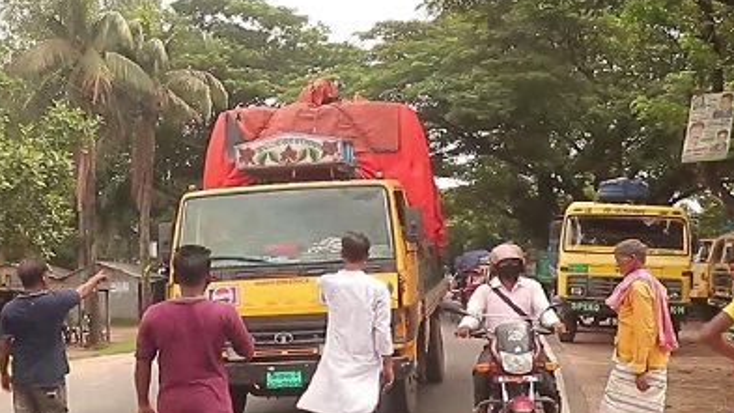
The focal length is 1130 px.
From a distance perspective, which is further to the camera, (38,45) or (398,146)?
(38,45)

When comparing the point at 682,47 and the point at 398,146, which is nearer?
the point at 398,146

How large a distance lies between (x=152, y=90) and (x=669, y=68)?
545 inches

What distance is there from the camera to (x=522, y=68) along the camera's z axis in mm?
29906

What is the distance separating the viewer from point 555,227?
23.5 metres

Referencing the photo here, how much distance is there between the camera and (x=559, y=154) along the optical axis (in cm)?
3387

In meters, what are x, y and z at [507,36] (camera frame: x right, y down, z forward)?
(3.69, -4.50, 30.09)

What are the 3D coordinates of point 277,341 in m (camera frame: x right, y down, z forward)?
(-0.77, 1.16, 9.71)

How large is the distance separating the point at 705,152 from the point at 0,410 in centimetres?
1163

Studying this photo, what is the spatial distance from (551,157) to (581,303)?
13262 millimetres

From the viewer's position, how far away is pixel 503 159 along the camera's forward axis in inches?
1362

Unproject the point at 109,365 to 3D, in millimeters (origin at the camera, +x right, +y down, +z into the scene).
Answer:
(-4542, 2804, 19673)

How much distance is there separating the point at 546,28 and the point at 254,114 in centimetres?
1862

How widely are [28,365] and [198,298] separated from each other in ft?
8.25

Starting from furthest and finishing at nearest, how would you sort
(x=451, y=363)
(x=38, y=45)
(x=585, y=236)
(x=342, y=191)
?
(x=38, y=45), (x=585, y=236), (x=451, y=363), (x=342, y=191)

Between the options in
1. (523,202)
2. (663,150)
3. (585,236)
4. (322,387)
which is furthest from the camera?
(523,202)

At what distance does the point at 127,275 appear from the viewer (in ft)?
109

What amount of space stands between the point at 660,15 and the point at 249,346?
16826 millimetres

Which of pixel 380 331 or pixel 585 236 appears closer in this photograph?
pixel 380 331

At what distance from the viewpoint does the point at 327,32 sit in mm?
40648

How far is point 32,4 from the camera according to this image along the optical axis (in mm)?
32283

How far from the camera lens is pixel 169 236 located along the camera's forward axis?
35.7ft

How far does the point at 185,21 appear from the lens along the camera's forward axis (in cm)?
3878
